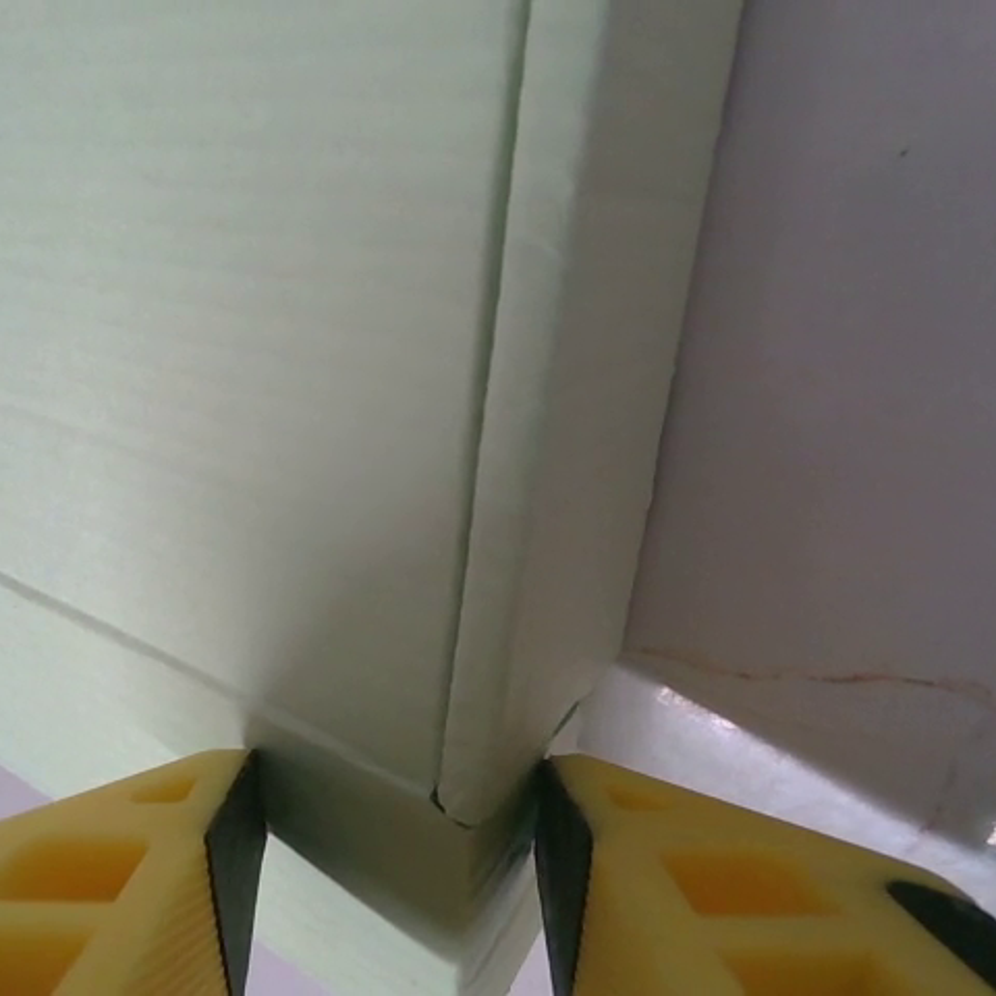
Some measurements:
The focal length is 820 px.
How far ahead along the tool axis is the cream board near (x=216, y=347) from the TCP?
Around 13 mm
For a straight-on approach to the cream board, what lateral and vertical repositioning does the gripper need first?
19 mm left, 48 mm up
